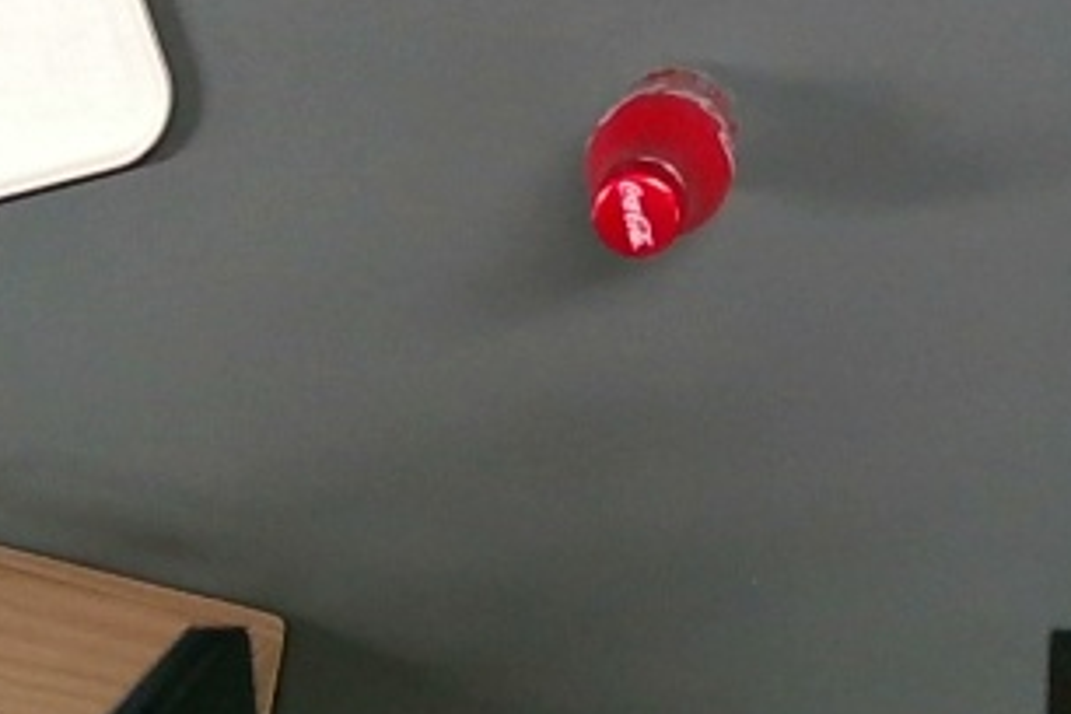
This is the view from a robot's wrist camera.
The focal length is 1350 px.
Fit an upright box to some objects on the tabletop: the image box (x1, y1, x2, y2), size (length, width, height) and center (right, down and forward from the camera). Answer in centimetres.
red bottle: [584, 70, 735, 259], [4.5, 4.1, 17.7], [4.9, -7.9, 48.8] cm

